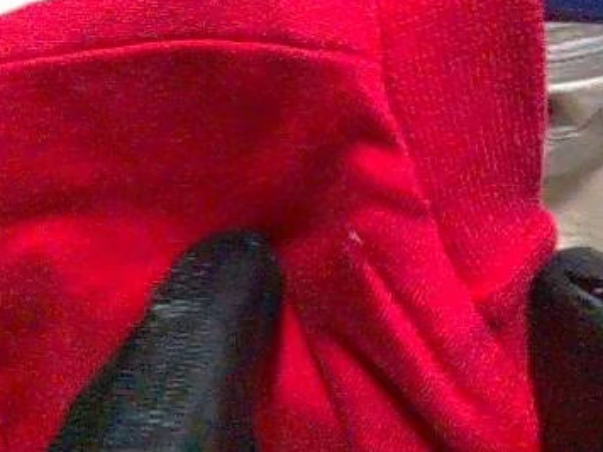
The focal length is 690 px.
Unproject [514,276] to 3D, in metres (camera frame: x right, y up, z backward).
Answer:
(0.027, -0.007, -0.088)

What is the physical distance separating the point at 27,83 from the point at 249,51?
0.104ft

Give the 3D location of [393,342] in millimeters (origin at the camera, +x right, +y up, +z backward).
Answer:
(12, -15, -90)

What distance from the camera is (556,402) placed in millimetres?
84

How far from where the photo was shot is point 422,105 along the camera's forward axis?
8.7 centimetres

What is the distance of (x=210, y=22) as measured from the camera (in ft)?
0.288

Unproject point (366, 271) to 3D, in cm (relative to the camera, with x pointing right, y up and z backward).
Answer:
(0.9, -0.6, -8.9)

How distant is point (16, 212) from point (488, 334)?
7.0 centimetres

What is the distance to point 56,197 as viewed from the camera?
0.102 m

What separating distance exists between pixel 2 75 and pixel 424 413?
0.073 m

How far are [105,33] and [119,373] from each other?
4.7 centimetres

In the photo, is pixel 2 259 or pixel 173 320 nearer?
pixel 173 320

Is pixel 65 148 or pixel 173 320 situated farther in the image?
pixel 65 148

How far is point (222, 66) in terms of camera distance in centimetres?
8.9

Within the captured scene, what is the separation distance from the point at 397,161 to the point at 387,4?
0.065 feet

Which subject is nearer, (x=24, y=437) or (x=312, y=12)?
(x=312, y=12)

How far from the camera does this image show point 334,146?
3.56 inches

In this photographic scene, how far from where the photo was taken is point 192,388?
0.065 meters

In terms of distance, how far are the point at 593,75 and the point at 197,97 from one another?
495 mm

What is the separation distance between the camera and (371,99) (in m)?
0.087

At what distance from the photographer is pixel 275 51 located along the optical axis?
87mm
